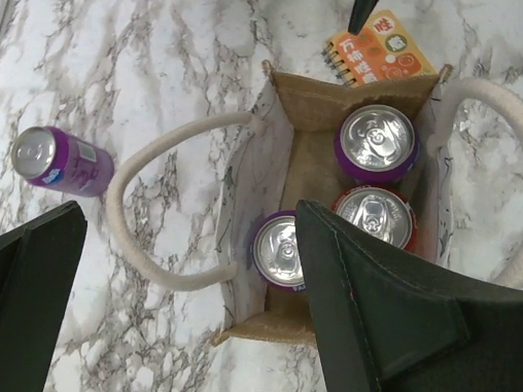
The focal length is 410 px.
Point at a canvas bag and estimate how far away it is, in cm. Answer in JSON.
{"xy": [281, 164], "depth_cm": 41.1}
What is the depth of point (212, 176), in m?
0.467
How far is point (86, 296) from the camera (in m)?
0.481
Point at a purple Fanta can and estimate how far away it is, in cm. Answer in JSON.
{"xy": [53, 158], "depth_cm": 40.2}
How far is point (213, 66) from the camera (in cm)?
49.8
